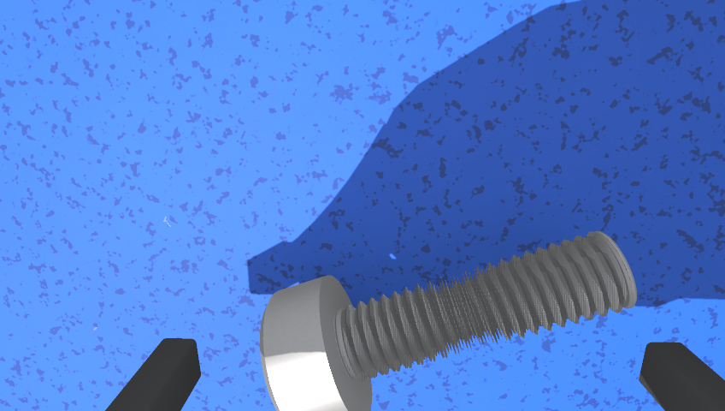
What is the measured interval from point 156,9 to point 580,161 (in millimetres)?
121

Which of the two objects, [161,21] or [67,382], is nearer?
[161,21]

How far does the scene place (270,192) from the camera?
0.12 m

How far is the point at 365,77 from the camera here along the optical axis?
11.1cm

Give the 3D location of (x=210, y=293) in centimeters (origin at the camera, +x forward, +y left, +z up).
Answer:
(13.1, 4.8, -2.8)

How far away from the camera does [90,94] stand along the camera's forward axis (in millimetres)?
117

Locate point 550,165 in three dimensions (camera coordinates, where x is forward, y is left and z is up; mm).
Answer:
(114, -51, 11)

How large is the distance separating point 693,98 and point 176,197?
0.472 feet

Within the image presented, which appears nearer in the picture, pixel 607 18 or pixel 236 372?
pixel 607 18

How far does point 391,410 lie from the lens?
137 mm

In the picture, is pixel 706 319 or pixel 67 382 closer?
pixel 706 319

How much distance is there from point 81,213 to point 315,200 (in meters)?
0.07

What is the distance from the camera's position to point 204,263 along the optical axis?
0.13 m

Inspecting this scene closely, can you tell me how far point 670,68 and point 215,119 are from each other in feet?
0.40

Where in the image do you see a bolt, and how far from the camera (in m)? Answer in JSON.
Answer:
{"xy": [378, 336], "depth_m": 0.102}

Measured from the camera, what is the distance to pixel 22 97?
0.12 m

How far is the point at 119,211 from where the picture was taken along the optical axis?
12.6 centimetres

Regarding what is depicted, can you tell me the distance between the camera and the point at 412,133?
11.4cm
